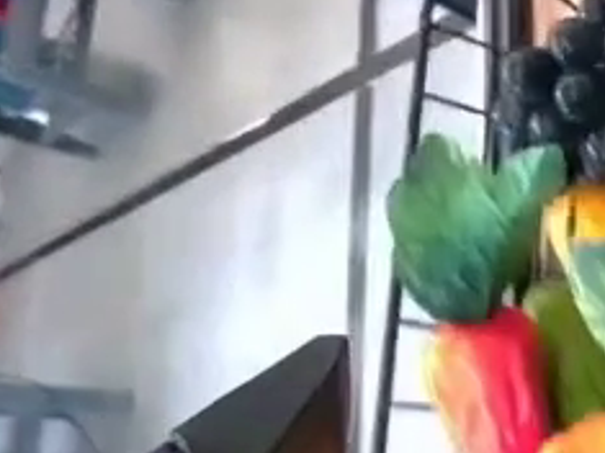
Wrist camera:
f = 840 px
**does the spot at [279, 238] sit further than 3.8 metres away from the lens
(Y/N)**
N.

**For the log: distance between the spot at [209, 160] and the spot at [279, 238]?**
~0.6 metres

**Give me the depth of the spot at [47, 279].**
Close to 3.9 metres.

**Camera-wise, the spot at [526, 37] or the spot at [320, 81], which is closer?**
The nearer one is the spot at [526, 37].

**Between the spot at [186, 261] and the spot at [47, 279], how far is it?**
Looks like 1.4 metres.

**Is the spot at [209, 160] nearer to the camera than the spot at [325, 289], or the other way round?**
The spot at [325, 289] is the nearer one.

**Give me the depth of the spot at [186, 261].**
The depth is 2.7 metres.

